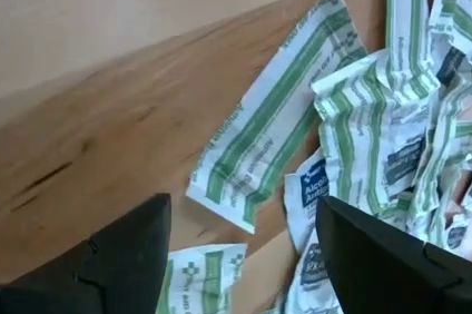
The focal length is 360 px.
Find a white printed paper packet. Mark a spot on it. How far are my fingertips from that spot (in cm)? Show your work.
Where the fingertips would meet: at (241, 213), depth: about 11.0 cm
White printed paper packet: at (248, 151), depth: about 11.4 cm
Ahead = object depth - fingertip depth = 11.4 - 11.0 = 0.4 cm
Right of the fingertips: about 0.3 cm
Down from the fingertips: about -1.9 cm
Distance = sqrt(ahead^2 + right^2 + down^2) = sqrt(0.4^2 + 0.3^2 + (-1.9)^2) = 2.0 cm
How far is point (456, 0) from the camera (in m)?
0.147
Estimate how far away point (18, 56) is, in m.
0.072
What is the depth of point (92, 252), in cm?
6.8
